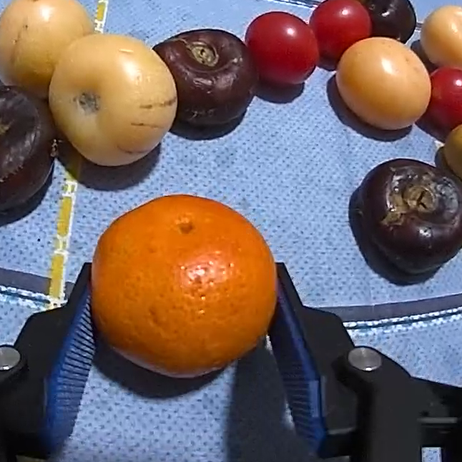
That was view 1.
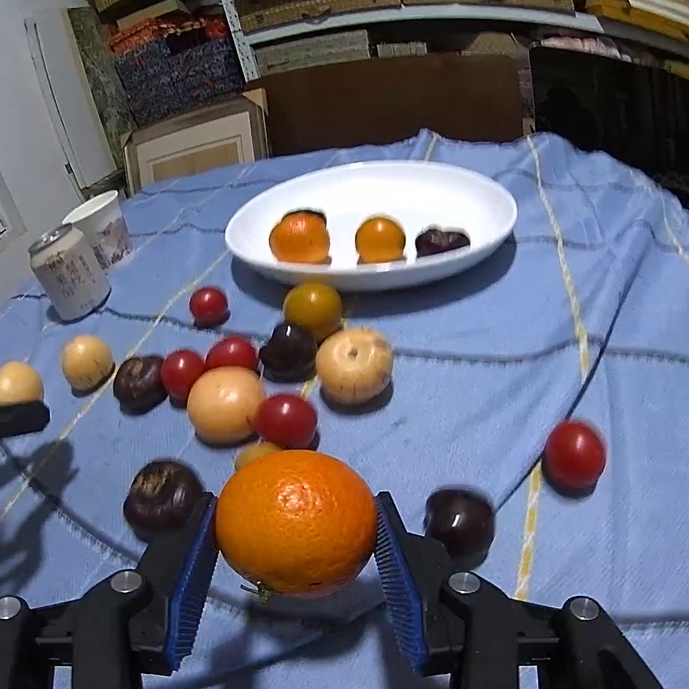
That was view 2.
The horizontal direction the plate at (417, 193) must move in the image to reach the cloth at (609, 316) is right.
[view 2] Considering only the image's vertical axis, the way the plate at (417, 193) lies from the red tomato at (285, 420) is up.
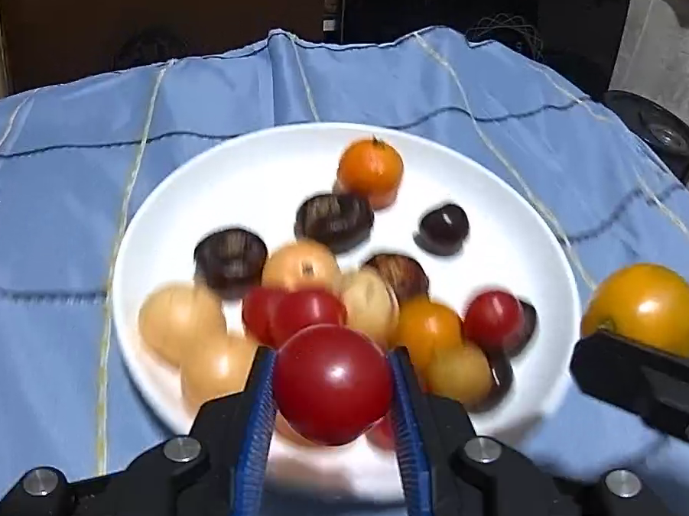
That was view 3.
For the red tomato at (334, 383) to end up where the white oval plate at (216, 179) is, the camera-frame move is 7.5 cm to the left, 7.4 cm up and 19.6 cm forward.
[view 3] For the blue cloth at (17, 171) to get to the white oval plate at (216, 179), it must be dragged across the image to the right.
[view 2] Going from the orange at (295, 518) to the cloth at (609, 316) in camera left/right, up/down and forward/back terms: 19.1 cm to the right, 7.8 cm up and 10.5 cm forward.
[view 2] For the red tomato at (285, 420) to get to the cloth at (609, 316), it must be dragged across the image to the right.
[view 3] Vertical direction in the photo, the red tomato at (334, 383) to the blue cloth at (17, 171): up.
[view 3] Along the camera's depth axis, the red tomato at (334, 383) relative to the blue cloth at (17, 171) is closer.
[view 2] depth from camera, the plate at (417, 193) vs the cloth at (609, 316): farther
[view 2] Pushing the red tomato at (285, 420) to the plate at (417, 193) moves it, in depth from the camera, farther
